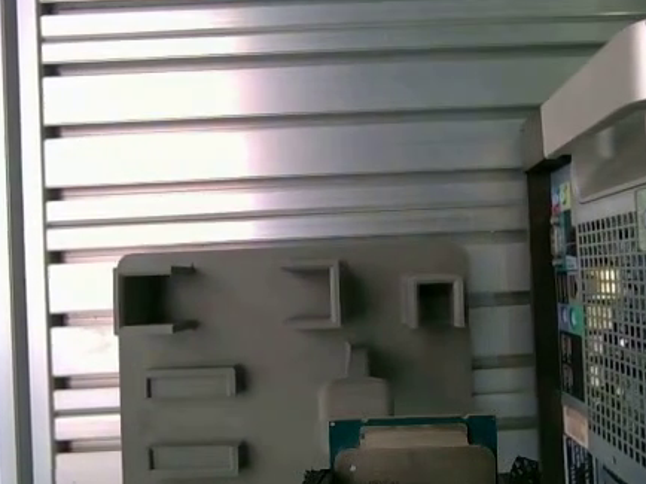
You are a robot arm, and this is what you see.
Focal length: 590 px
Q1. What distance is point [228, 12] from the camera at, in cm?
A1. Point [228, 12] sits about 38.9 centimetres away.

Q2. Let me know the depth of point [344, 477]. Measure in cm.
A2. About 15.3 centimetres from the camera.

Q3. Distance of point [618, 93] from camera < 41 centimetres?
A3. yes

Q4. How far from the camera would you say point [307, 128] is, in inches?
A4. That's 15.0 inches.

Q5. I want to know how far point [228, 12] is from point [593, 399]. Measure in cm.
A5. The distance is about 31.9 centimetres.

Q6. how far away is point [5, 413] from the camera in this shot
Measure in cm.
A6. The camera is 38.6 centimetres from point [5, 413].

